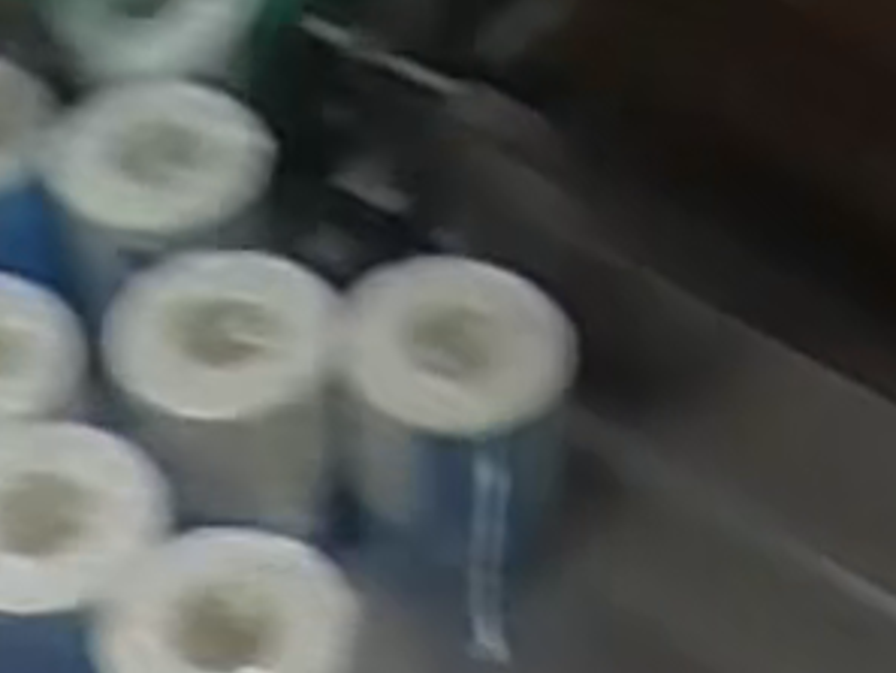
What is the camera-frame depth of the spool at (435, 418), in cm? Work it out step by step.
Opposite edges: (454, 255), (454, 570)
True span parallel to the image plane ≈ 14.9 cm
Apparent span = 570 − 255 = 315 px
Focal length ≈ 2080 px
Depth = focal length × true span / apparent span = 2080 × 14.9 / 315 = 98.4 cm
